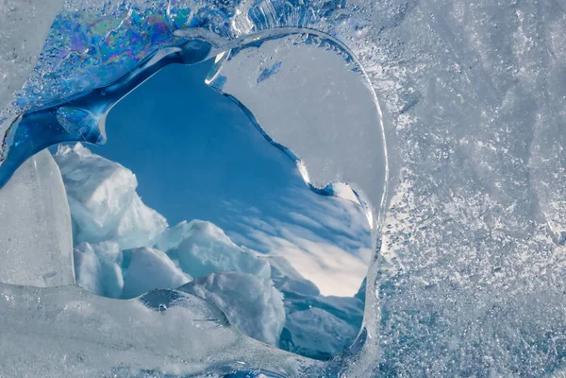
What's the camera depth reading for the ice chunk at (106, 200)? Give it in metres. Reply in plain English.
I'd say 3.52 metres.
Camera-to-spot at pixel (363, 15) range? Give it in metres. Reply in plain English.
2.54 metres from the camera.
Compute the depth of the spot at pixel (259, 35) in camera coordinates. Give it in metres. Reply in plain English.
The camera is 2.58 metres from the spot at pixel (259, 35).
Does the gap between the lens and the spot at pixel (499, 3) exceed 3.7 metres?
No
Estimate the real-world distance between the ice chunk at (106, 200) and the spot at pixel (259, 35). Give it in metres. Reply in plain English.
Around 1.36 metres.
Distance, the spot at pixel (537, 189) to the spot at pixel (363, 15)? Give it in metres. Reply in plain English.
Around 0.86 metres, point to point.
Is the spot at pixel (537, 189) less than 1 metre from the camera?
No
